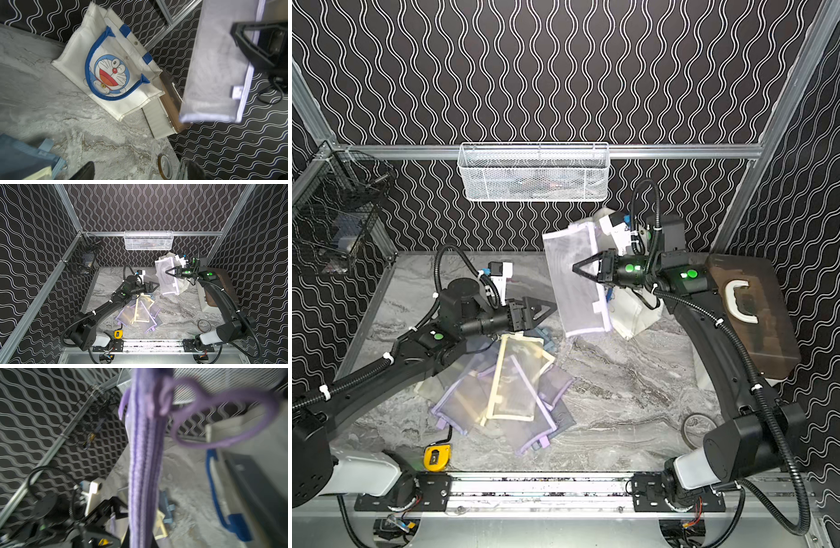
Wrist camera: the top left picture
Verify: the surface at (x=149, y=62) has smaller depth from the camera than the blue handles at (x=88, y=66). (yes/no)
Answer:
no
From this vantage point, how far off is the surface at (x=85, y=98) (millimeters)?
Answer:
334mm
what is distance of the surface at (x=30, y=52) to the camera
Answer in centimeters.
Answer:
27.1cm
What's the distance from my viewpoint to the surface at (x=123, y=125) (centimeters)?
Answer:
40.6cm
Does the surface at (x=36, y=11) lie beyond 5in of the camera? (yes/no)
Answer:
yes
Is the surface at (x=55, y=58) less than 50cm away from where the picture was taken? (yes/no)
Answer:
yes
